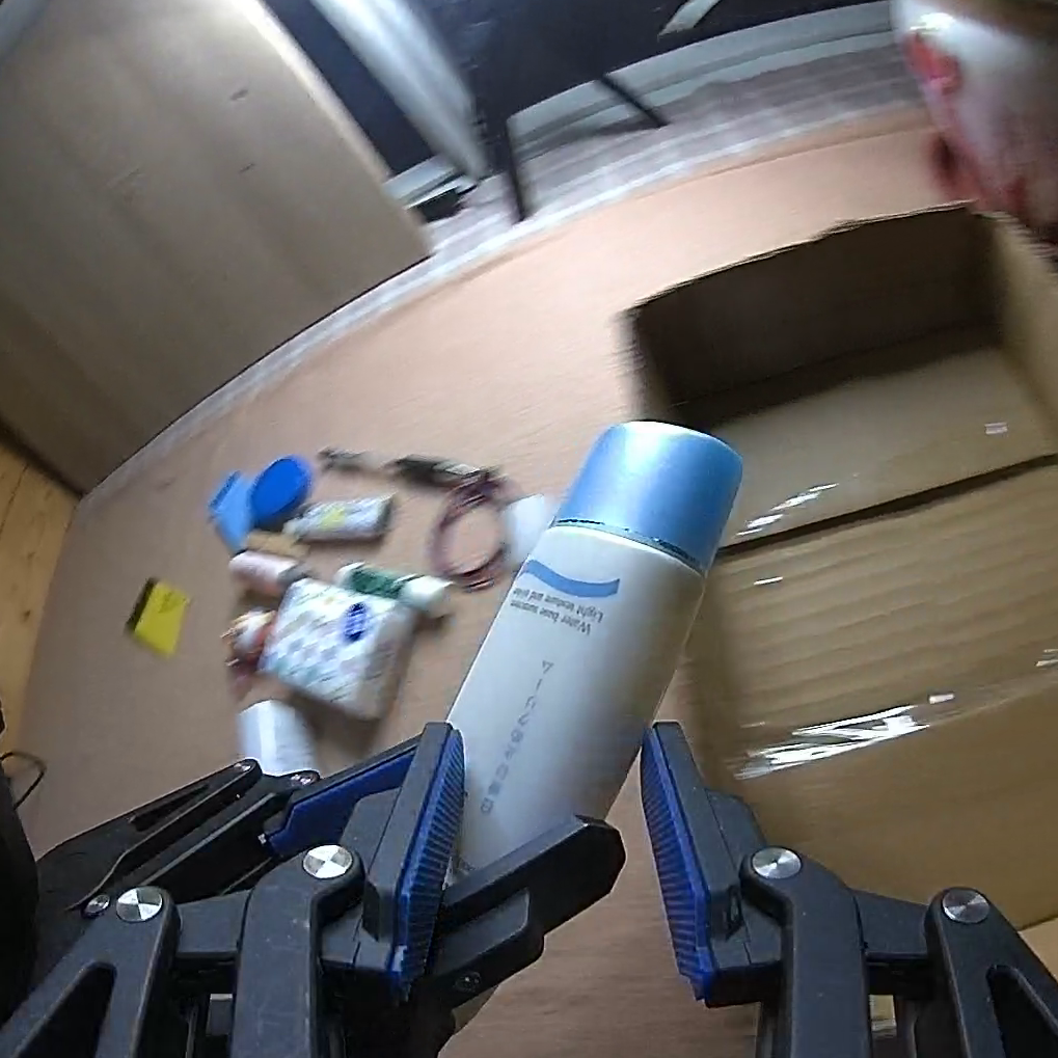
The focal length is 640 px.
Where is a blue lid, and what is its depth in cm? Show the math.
Location: (661, 486)
Edge pixels: (585, 464), (730, 511)
Span in pixels = √((730 - 585)² + (511 - 464)²) = 152 px
True span ≈ 3.2 cm
Distance from the camera = focal length · true span / span in pixels = 640 · 3.2 / 152 = 13.5 cm
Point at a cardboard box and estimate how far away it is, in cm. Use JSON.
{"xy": [973, 654], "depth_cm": 18.5}
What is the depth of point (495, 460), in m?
0.33
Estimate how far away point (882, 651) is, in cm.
20.3
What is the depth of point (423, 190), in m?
0.52
